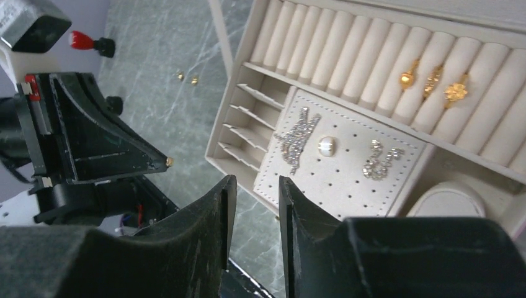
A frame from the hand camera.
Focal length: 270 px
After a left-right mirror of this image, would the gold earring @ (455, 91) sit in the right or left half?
left
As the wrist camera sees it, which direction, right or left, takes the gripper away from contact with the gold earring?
left
